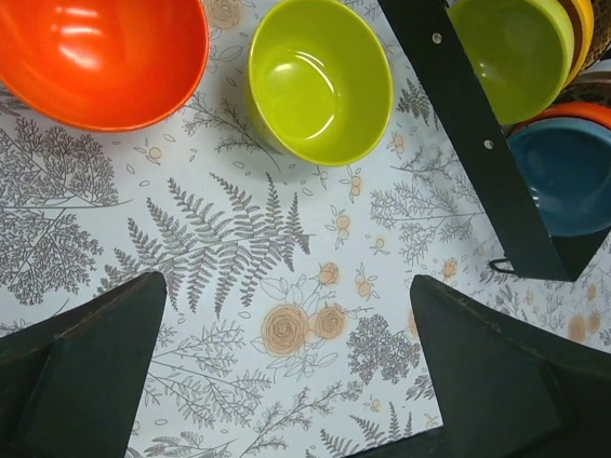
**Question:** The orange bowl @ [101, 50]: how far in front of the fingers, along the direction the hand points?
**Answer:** 15.0 centimetres

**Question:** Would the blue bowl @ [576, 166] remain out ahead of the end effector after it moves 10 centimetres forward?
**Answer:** yes

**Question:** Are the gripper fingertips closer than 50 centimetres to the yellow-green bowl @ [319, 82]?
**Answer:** yes

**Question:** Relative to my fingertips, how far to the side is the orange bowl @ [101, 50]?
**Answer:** 10.7 centimetres to the left

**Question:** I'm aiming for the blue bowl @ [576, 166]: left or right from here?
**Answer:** right

